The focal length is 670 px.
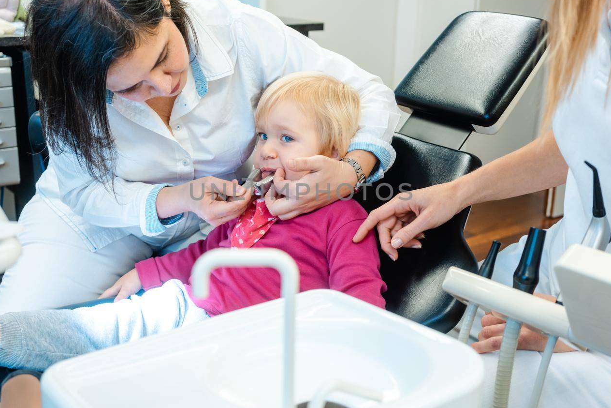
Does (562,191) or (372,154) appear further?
(562,191)

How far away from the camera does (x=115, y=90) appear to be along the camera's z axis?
1.20 m

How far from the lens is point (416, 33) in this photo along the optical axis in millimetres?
3653

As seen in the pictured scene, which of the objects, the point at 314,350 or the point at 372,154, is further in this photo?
the point at 372,154

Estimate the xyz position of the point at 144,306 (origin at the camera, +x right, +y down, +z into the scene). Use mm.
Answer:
(-293, 185, 1229)

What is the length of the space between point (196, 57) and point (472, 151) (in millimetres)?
2498

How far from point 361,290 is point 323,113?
1.25ft

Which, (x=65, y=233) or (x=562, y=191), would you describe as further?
(x=562, y=191)

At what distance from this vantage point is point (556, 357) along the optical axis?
1.03 metres

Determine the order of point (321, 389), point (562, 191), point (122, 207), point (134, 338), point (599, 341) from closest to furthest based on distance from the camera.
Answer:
point (321, 389), point (599, 341), point (134, 338), point (122, 207), point (562, 191)

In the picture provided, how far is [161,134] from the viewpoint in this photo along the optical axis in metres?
1.37

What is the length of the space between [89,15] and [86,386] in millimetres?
758

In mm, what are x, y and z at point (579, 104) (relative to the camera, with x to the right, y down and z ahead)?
(413, -150, 1019)

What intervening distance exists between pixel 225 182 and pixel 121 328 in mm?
340

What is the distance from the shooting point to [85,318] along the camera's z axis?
1172 mm

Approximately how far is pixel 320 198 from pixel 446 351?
2.47 ft

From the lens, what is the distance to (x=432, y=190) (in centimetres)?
127

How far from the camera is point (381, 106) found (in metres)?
1.41

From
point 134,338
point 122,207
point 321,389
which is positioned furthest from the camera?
point 122,207

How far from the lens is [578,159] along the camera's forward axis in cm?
103

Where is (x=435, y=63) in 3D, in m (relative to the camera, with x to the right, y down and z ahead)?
(0.28, -0.31, 1.47)

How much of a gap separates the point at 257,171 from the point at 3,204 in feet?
5.80

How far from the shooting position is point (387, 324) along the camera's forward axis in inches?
23.8
